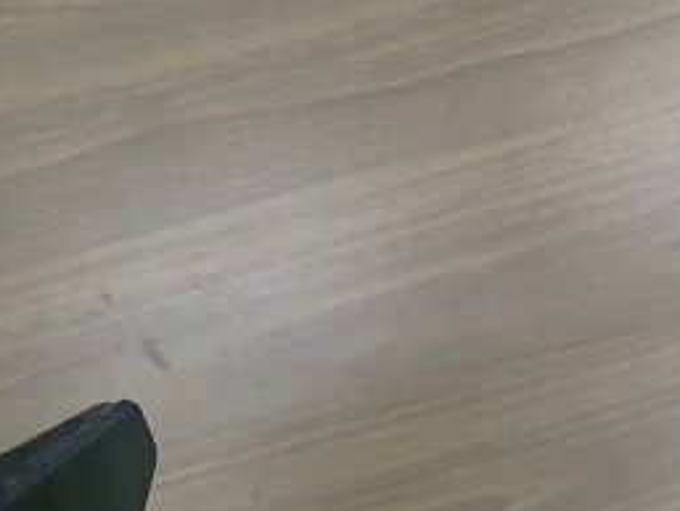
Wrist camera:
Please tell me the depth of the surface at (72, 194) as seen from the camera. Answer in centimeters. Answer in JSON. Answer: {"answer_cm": 36.1}
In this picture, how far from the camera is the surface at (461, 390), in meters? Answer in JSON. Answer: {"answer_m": 0.352}
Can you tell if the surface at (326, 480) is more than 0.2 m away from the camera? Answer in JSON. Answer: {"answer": true}
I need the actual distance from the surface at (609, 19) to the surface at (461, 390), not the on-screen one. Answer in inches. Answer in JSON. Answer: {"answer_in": 5.5}
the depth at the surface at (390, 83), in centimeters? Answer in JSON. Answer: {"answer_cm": 36.1}
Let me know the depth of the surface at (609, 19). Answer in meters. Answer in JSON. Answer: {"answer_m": 0.360}
